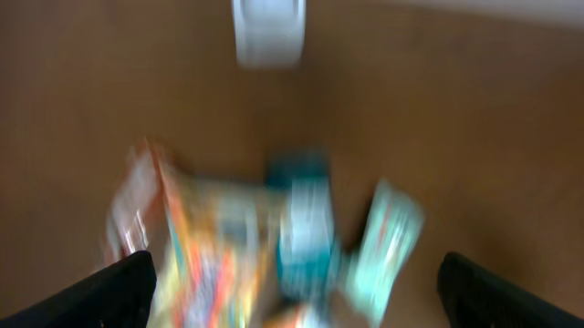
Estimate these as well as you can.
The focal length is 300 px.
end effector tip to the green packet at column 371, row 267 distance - 28 cm
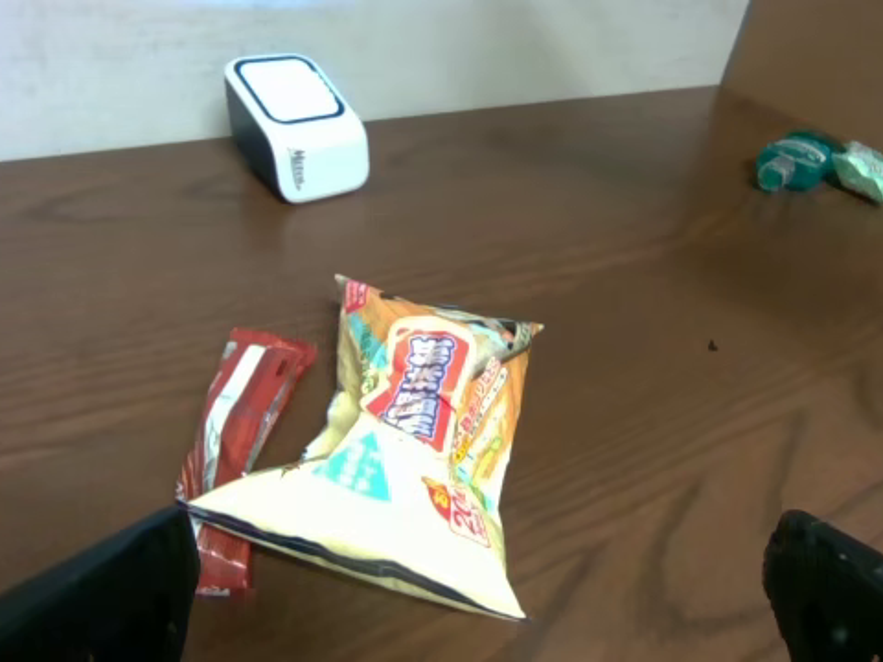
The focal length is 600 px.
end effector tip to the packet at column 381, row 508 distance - 15 cm
